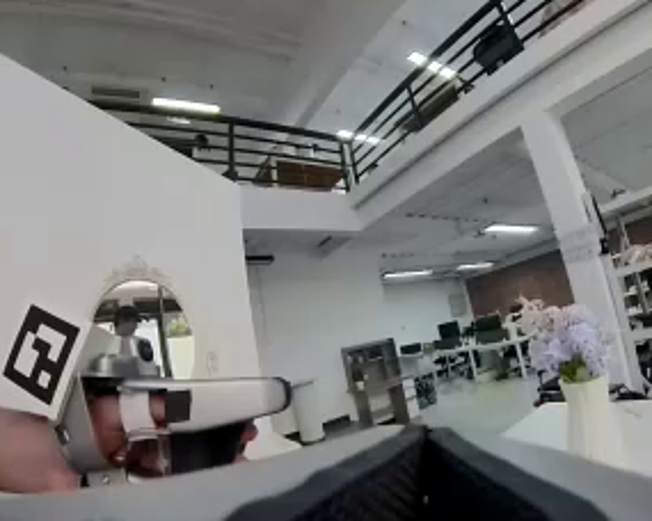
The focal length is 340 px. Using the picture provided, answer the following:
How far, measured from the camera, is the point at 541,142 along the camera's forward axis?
6.414 feet

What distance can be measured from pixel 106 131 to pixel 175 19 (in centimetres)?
424.7

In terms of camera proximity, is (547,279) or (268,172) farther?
(547,279)

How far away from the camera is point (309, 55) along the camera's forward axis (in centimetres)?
521.8

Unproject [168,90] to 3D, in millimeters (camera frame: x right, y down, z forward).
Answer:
(-2959, -3008, 5962)

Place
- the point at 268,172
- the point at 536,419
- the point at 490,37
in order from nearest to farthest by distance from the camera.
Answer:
the point at 536,419
the point at 490,37
the point at 268,172

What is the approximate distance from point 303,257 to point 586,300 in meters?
3.758

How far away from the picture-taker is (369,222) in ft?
12.625

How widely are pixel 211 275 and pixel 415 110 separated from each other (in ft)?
8.676

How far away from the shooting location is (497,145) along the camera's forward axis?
2.365m

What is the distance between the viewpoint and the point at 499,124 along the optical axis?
2250mm

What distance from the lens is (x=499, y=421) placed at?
3.517m

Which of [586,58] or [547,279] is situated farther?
[547,279]

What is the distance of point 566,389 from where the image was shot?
0.414 m

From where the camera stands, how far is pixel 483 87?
2.260m

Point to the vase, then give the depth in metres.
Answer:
[591, 421], 0.373 metres

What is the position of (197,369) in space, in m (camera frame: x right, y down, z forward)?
(-0.588, 0.480, 1.555)

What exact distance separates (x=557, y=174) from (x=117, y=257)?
8.152 ft
